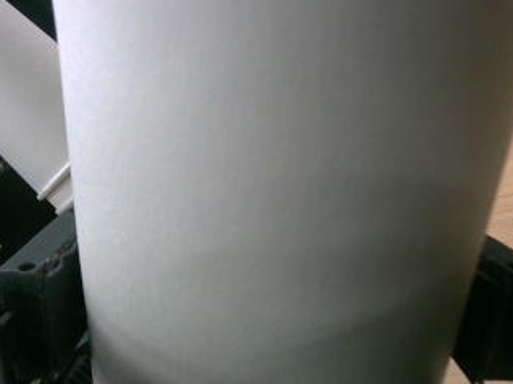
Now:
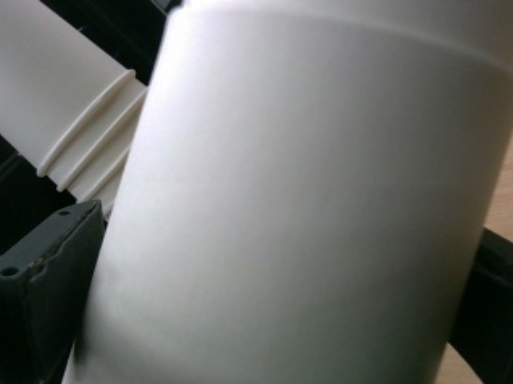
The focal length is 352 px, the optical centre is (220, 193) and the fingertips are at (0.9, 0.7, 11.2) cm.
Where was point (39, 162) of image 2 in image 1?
[41, 186]
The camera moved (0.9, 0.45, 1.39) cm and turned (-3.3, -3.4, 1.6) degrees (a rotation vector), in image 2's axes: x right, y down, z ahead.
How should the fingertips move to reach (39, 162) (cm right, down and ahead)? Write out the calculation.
In image 1: (41, 186)
Lens distortion: small
Corrected for the turn = (41, 186) rotated by (3.3, 3.4, -1.6) degrees = (66, 171)
Disparity in x = 66 - 39 = 27 px
Pixels from centre = 66 - 220 = -154 px
Depth = (focal length × move right - pixels from centre × move ahead) / disparity = (352 × 0.9 - (-154) × 1.39) / 27 = (316.8 - (-214.06)) / 27 = 530.86 / 27 = 19.7 cm
Right of the camera = (x - centre x) × depth / focal length = (39 - 220) × 19.7 / 352 = -10.1 cm
Down from the camera = (y - centre y) × depth / focal length = (162 - 193) × 19.7 / 352 = -1.7 cm
From the fingertips = (right, down, depth) - fingertips = (-10.1, -1.7, 19.7) - (0.9, 0.7, 11.2) = (-11.0, -2.4, 8.5) cm
Between the fingers? no
